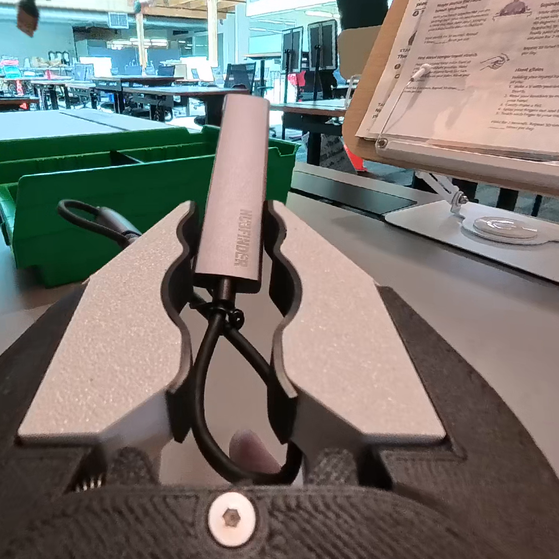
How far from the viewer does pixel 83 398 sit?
0.219 feet

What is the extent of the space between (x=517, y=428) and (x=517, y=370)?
23.8cm

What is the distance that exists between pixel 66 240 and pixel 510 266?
1.355 ft

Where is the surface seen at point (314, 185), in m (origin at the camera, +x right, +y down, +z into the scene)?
(0.051, -0.161, 0.664)

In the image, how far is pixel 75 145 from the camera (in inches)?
18.16

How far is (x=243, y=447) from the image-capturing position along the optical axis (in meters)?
0.209

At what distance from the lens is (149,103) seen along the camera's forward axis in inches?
147.72

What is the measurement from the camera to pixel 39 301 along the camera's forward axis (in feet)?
1.014

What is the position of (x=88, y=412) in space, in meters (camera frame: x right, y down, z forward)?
(-0.032, 0.021, 0.065)

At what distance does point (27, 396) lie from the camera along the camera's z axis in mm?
66

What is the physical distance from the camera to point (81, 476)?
0.060 m

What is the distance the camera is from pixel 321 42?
2.711 meters

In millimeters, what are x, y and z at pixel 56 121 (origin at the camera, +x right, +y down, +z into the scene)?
(-777, -552, 1247)

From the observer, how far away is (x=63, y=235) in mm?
309
